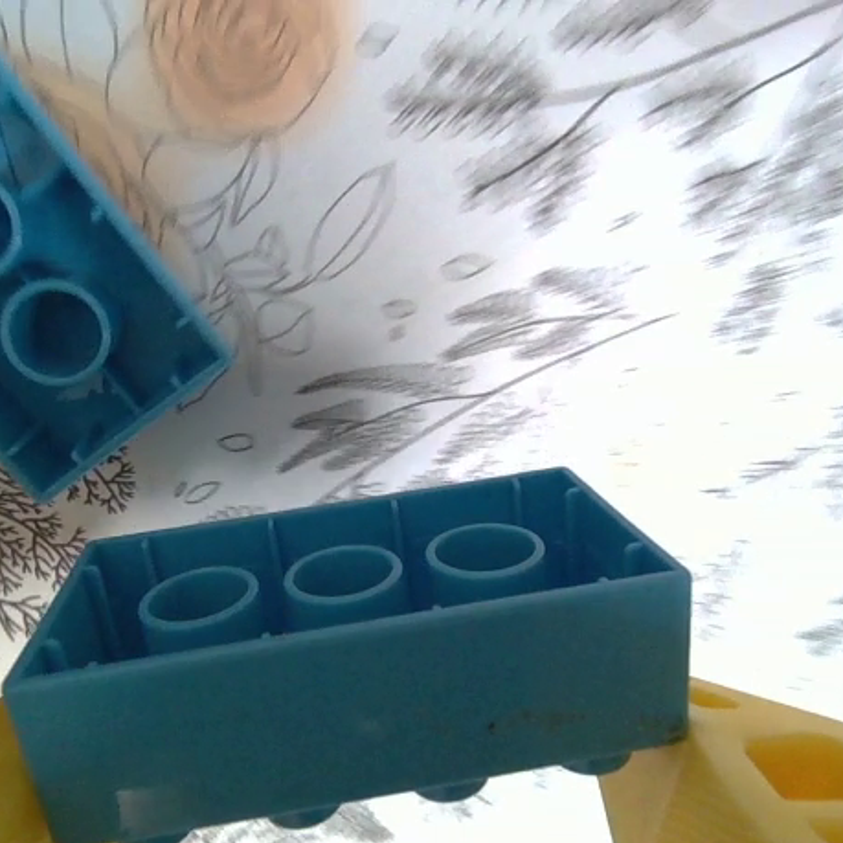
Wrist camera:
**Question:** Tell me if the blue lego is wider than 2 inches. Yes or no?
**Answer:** no

